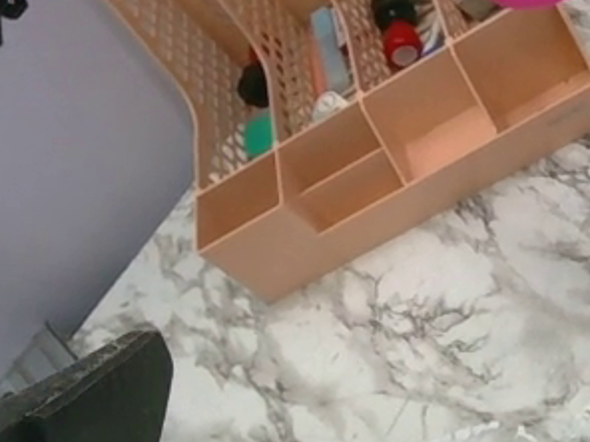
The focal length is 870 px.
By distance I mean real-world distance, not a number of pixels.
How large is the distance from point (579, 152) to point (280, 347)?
0.28 meters

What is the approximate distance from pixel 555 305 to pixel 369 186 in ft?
0.61

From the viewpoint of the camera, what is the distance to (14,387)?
902 millimetres

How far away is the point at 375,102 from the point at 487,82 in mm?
86

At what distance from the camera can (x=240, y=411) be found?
2.279 ft

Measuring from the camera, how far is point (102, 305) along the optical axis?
2.925 feet

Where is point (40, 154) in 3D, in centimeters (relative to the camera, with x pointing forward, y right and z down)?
(86.3, -23.1, -6.2)

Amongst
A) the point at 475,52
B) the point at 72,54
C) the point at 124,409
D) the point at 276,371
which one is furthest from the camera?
the point at 72,54

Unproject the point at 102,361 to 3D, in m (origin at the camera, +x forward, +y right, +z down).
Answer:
(0.131, -0.027, 0.020)

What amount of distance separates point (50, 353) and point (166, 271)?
0.481 feet

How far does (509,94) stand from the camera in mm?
654

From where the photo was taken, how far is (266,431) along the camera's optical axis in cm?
66.6

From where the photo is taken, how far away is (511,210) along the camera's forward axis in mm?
627

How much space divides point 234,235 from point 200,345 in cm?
14.2

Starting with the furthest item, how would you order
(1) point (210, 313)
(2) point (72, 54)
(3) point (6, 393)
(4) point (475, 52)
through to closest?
(3) point (6, 393) > (2) point (72, 54) > (1) point (210, 313) > (4) point (475, 52)

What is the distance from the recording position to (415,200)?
659mm

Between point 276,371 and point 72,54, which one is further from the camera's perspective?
point 72,54

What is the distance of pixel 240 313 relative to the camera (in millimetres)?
755

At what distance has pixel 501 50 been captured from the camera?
63.3 cm

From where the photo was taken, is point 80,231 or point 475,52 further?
point 80,231

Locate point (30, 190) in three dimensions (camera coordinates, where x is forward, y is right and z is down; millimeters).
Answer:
(870, -242, -28)

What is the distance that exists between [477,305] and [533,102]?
175 mm
